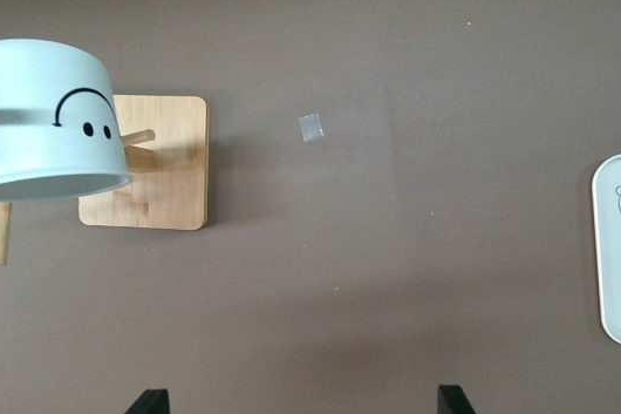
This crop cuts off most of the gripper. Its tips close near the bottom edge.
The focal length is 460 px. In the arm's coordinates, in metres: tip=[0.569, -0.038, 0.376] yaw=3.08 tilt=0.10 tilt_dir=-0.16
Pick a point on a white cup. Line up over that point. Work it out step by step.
White cup: pixel (41, 127)
Going straight down, the gripper lands at: (358, 251)
Error right in the image ≈ -0.174 m
Error up in the image ≈ 0.117 m
Image right, in the arm's axes = (cos(yaw), sin(yaw)) = (cos(3.08), sin(3.08)) = (-0.998, 0.062)
Image up, in the arm's axes = (-sin(yaw), cos(yaw)) = (-0.062, -0.998)
Move = error right × image right + error up × image up = -0.174 × (-0.998, 0.062) + 0.117 × (-0.062, -0.998) = (0.166, -0.128) m
New position = tip + move = (0.569, -0.038) + (0.166, -0.128) = (0.735, -0.166) m
Distance to move = √(0.166² + (-0.128)²) = 0.210 m
Lined up before moving (within 0.02 m)? 0.210 ≥ 0.02, so no
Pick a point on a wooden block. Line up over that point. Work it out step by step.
Wooden block: pixel (165, 197)
Going straight down, the gripper lands at: (358, 251)
Error right in the image ≈ -0.233 m
Error up in the image ≈ 0.070 m
Image right, in the arm's axes = (cos(yaw), sin(yaw)) = (cos(3.08), sin(3.08)) = (-0.998, 0.062)
Image up, in the arm's axes = (-sin(yaw), cos(yaw)) = (-0.062, -0.998)
Move = error right × image right + error up × image up = -0.233 × (-0.998, 0.062) + 0.070 × (-0.062, -0.998) = (0.228, -0.084) m
New position = tip + move = (0.569, -0.038) + (0.228, -0.084) = (0.797, -0.122) m
Distance to move = √(0.228² + (-0.084)²) = 0.243 m
Lined up before moving (within 0.02 m)? 0.243 ≥ 0.02, so no
